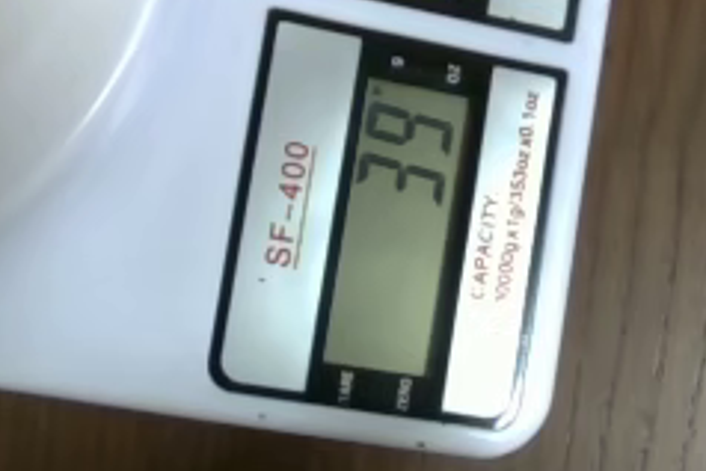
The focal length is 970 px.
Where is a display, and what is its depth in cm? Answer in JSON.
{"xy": [401, 185], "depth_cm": 17.5}
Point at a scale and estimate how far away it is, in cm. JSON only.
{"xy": [197, 196], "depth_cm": 16.7}
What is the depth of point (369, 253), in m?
0.173
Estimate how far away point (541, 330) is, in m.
0.179
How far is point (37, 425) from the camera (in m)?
0.186
